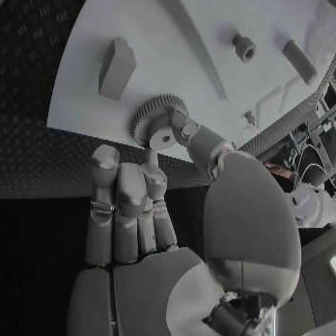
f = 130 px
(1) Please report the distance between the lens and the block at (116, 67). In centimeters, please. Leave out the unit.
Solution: 5.4
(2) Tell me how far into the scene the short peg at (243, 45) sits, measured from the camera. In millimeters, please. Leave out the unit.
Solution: 64
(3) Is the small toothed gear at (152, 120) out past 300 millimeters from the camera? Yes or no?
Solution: No
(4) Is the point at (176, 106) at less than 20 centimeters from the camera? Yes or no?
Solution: Yes
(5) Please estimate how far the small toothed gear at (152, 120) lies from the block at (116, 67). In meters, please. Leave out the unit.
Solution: 0.070
